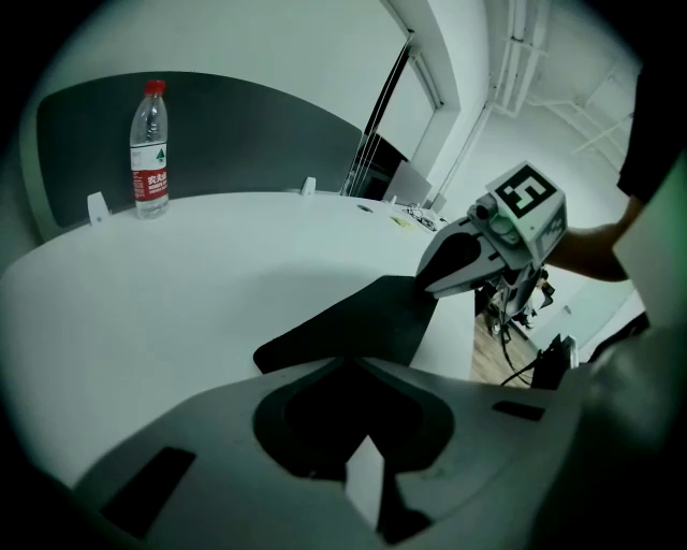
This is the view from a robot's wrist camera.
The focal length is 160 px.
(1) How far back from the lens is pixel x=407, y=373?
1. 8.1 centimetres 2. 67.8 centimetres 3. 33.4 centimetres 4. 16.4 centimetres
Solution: 1
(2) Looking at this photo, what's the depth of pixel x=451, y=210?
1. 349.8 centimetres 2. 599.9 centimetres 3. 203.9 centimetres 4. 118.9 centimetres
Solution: 3
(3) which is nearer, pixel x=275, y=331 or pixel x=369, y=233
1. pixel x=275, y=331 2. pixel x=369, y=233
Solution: 1
